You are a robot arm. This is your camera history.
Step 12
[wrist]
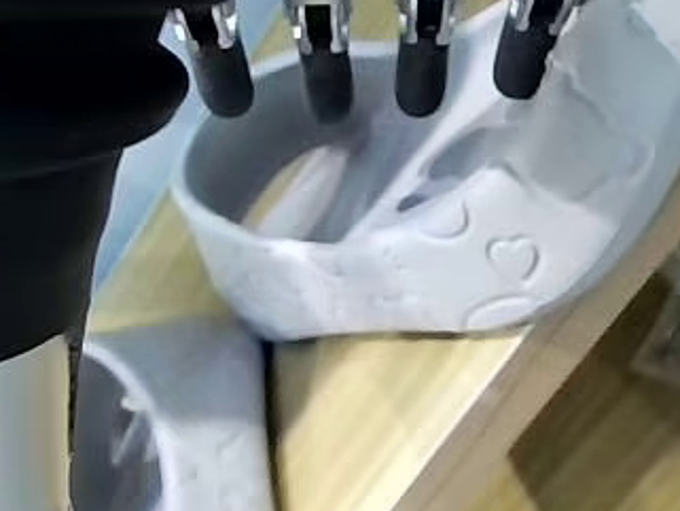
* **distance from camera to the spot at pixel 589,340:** 5.8in
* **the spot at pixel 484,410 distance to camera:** 5.9in
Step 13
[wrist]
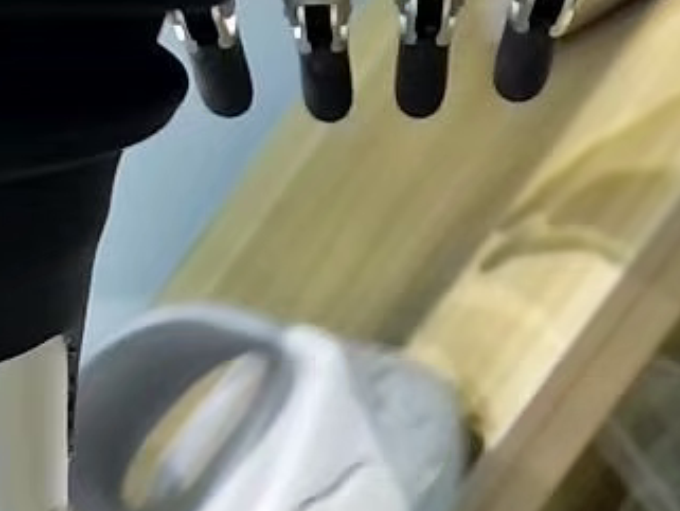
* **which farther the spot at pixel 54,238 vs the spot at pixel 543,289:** The spot at pixel 543,289
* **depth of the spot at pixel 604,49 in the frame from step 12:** 5.3in
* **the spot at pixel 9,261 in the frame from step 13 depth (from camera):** 2.8in
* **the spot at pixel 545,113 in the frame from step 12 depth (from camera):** 5.4in
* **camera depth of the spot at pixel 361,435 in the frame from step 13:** 6.4in
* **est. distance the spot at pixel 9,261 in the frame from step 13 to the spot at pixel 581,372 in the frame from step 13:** 5.3in
